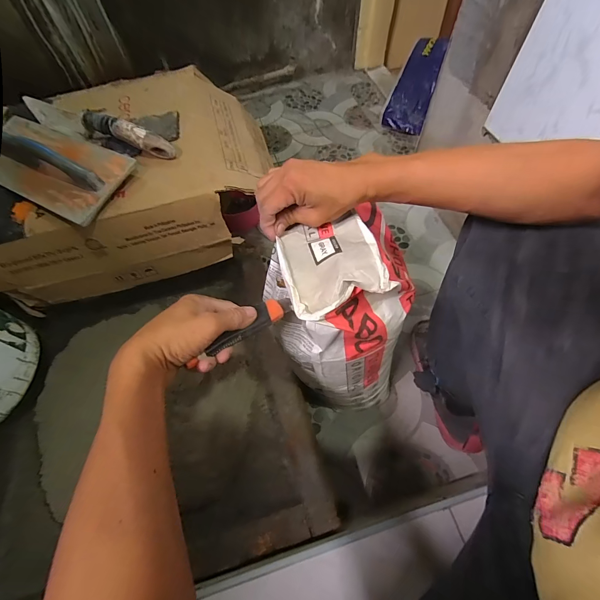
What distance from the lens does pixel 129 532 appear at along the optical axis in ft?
0.601

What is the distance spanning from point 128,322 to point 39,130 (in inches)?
15.97

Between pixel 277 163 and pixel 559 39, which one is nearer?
pixel 559 39

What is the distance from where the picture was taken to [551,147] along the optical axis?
311 mm

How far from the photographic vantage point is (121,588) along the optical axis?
0.165 m

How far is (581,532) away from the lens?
0.220m

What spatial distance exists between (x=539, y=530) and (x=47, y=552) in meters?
0.702

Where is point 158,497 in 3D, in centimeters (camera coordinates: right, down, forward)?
(-9.4, 13.1, 20.9)

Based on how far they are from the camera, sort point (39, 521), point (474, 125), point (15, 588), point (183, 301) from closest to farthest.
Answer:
point (183, 301) < point (15, 588) < point (39, 521) < point (474, 125)

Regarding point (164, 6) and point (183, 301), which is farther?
point (164, 6)

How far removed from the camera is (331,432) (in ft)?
2.198

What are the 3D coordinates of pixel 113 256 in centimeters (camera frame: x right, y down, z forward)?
(-34.2, -8.0, 57.9)

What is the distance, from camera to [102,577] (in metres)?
0.166

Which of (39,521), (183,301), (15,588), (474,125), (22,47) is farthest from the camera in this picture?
(22,47)

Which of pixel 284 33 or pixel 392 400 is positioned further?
pixel 284 33

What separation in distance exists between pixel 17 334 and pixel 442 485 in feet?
2.801

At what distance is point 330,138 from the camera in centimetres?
116.4

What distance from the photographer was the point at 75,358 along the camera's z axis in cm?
70.6

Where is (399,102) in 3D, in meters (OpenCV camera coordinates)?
(0.334, -0.666, 1.065)

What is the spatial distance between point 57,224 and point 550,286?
0.713 m

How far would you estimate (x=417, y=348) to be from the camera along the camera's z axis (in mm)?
714

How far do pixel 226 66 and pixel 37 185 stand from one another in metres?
0.977

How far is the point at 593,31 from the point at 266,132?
0.946m
